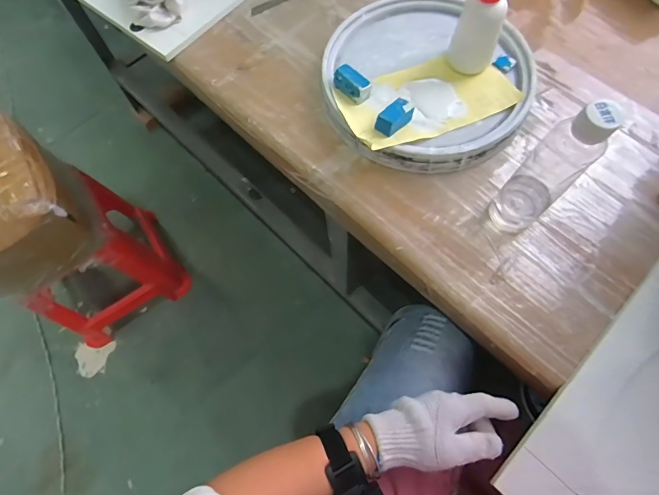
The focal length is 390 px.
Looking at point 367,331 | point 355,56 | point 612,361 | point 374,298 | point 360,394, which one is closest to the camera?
point 612,361

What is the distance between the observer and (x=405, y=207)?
0.505m

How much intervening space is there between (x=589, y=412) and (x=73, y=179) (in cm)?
109.2

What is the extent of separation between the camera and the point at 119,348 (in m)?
1.223

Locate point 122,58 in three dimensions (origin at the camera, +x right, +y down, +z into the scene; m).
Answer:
(-0.692, -0.629, 1.282)

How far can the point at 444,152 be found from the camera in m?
0.500

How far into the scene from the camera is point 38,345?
121.5 cm

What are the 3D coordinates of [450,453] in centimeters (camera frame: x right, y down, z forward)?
(11.8, 20.0, 38.0)

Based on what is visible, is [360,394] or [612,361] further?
[360,394]

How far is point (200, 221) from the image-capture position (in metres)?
1.340

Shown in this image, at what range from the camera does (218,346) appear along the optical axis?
122.7 cm

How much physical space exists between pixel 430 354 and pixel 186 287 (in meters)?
0.972

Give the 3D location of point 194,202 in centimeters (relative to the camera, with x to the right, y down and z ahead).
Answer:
(-47.9, -16.0, 136.1)

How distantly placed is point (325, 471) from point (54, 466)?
114.2 cm

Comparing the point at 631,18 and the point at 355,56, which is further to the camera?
the point at 631,18

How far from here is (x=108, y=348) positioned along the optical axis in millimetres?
1220

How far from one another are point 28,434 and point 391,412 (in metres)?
1.242

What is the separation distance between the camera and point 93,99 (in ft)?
5.151

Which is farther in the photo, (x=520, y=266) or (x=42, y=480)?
(x=42, y=480)

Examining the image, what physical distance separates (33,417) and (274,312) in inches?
30.35

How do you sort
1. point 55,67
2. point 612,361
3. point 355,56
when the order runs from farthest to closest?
point 55,67
point 355,56
point 612,361

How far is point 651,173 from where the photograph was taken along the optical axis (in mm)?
511

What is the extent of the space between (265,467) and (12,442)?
3.874 ft
